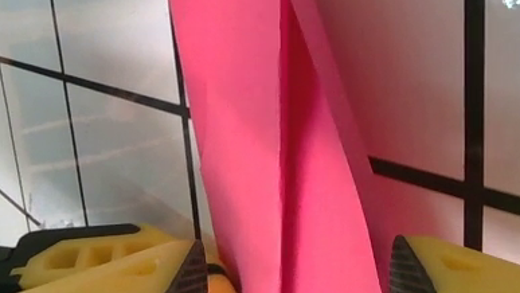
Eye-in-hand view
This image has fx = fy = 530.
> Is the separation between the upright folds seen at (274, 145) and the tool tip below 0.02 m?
no
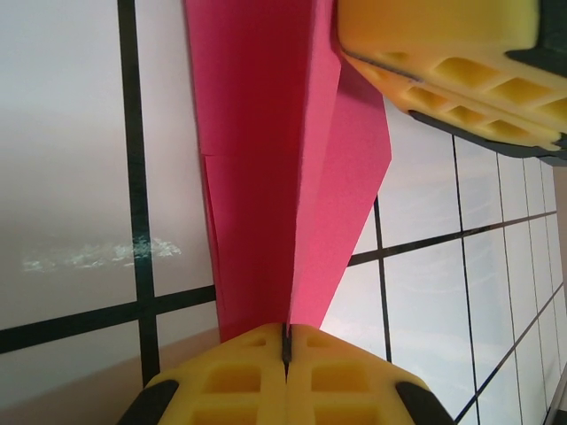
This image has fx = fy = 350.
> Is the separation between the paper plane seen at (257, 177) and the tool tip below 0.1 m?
yes
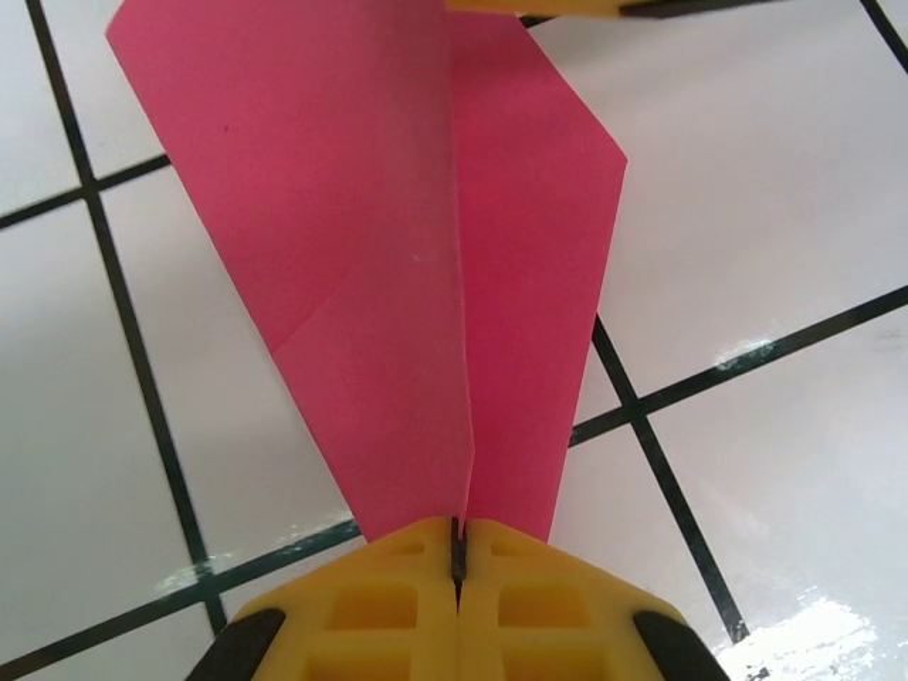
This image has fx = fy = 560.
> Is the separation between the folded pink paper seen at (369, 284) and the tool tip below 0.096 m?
yes
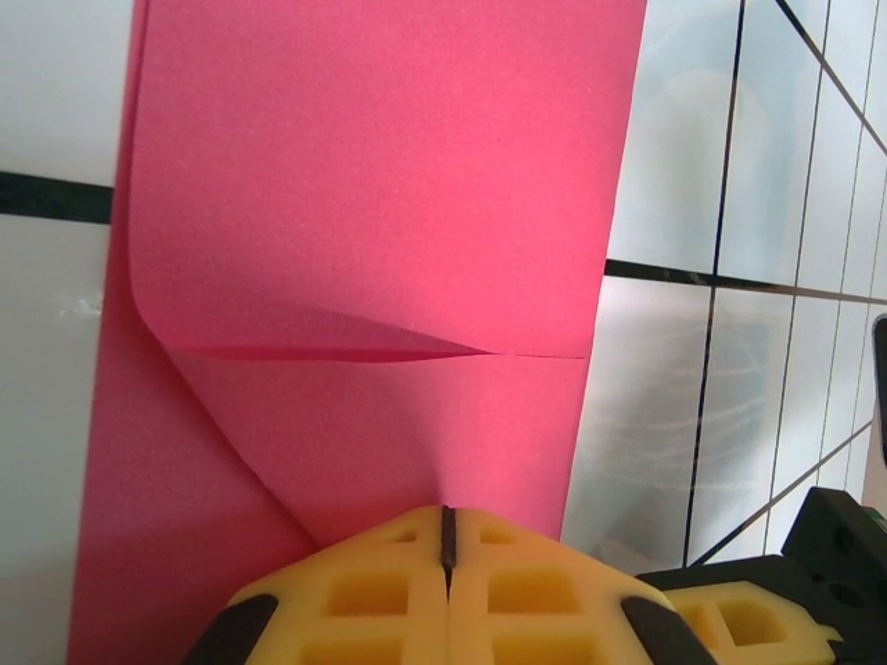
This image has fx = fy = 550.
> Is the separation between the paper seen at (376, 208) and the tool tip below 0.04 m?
no
